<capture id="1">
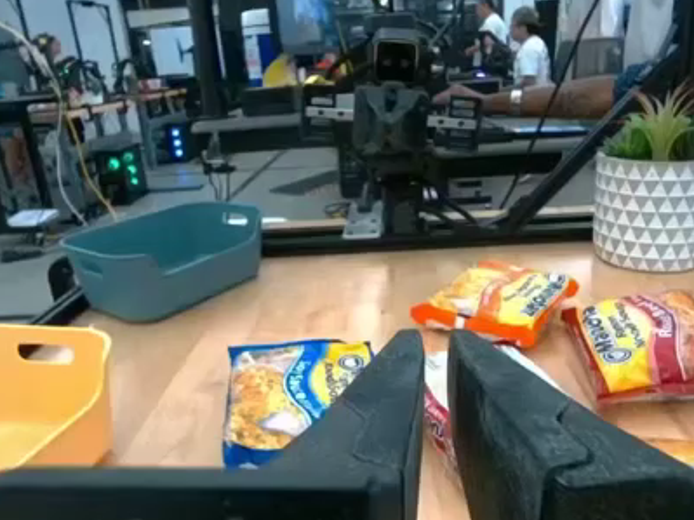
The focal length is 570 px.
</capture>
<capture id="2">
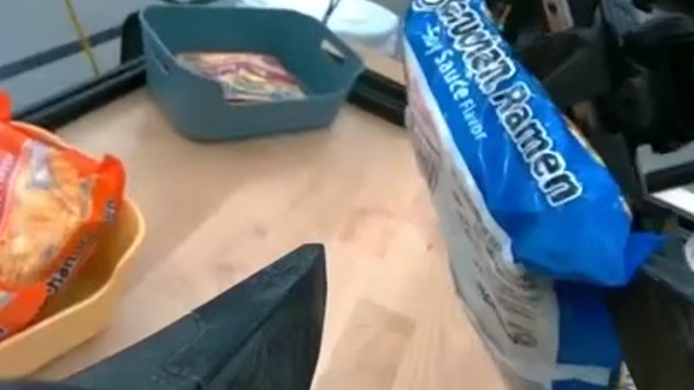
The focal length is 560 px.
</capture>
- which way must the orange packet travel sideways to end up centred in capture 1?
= left
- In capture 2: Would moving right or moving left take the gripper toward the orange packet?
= left
